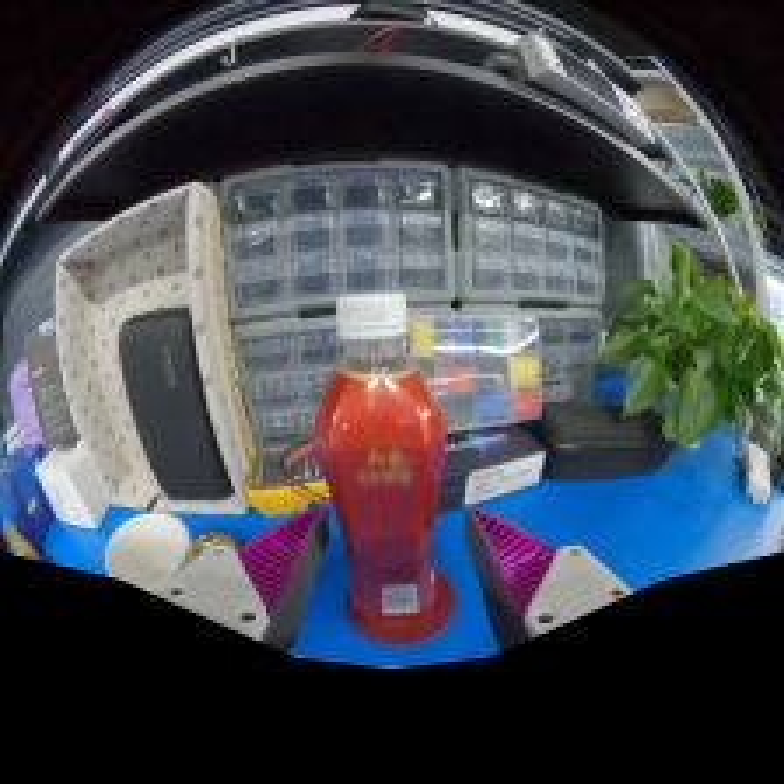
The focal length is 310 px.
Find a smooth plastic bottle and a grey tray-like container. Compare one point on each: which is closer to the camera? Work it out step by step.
Smooth plastic bottle: pixel (379, 435), depth ≈ 11.6 cm
Grey tray-like container: pixel (526, 243), depth ≈ 35.3 cm
Comparison: 11.6 < 35.3
Closer to the camera: smooth plastic bottle
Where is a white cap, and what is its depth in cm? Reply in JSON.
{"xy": [362, 316], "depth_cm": 11.5}
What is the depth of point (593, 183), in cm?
39.2
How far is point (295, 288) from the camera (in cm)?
32.4
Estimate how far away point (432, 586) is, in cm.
17.6
